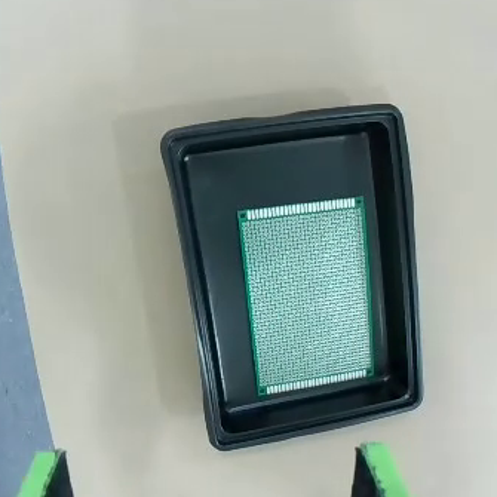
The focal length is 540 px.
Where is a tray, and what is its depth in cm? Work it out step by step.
Position in the image: (199, 287)
Edge pixels: (188, 291), (414, 254)
Apparent size = √((414 - 188)² + (291 - 254)²) = 229 px
Actual size ≈ 13.4 cm
Distance = focal length · actual size / apparent size = 540 · 13.4 / 229 = 31.6 cm
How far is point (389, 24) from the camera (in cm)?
29.5
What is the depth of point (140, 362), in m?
0.329
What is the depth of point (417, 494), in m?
0.375
